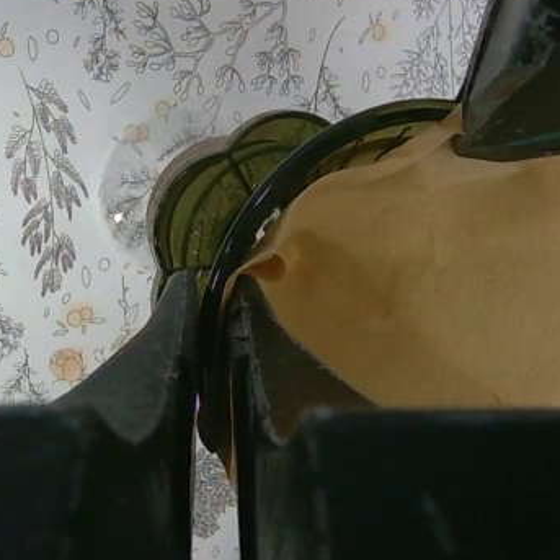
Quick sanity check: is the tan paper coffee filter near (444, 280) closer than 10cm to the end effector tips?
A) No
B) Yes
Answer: B) Yes
